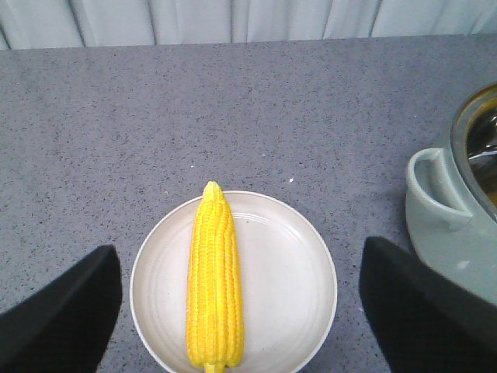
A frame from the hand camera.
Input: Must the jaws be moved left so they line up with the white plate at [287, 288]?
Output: No
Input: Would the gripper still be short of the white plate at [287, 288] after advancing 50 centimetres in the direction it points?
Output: No
